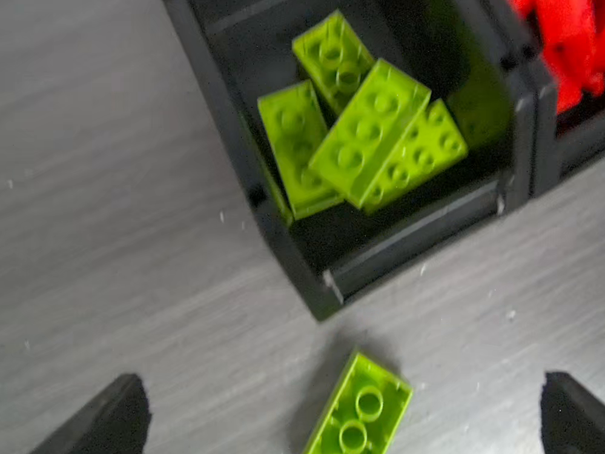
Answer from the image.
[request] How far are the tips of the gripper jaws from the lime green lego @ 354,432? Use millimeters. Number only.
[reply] 116
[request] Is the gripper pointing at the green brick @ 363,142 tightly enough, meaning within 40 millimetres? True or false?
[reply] True.
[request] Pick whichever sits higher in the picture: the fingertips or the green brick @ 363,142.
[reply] The green brick @ 363,142.
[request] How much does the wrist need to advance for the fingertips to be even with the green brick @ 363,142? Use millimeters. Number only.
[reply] 119
